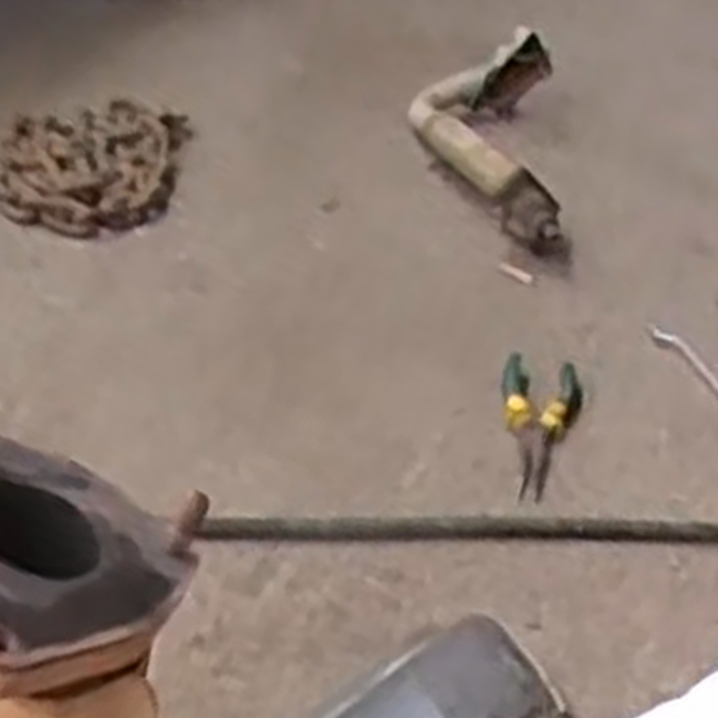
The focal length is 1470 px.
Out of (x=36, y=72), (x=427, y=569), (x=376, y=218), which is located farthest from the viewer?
(x=36, y=72)

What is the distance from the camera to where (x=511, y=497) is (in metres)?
1.209

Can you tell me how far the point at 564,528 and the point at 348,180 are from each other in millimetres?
723

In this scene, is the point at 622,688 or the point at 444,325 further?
the point at 444,325

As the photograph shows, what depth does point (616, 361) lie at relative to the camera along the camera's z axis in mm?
1430

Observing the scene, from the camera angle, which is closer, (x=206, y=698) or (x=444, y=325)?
(x=206, y=698)

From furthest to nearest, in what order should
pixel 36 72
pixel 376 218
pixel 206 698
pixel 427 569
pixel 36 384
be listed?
pixel 36 72
pixel 376 218
pixel 36 384
pixel 427 569
pixel 206 698

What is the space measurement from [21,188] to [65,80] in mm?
405

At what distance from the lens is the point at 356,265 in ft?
5.211

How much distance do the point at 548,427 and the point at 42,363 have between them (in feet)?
1.464

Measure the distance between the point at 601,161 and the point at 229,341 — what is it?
2.015 feet

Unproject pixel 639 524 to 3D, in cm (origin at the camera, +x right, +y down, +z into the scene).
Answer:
(22.1, 13.1, 118.1)

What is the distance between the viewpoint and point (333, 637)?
1047mm

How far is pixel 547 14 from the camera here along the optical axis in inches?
88.16

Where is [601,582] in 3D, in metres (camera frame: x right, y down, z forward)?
(0.185, 0.172, 1.137)

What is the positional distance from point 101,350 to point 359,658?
428 mm

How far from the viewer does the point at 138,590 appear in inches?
19.54

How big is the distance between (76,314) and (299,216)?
36.7 centimetres

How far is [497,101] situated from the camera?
6.143 ft

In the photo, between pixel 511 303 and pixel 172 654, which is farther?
pixel 511 303

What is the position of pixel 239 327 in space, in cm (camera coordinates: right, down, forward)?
(-11.6, -3.0, 141.9)

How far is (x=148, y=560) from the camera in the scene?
20.32 inches

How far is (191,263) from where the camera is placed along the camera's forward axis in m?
1.499
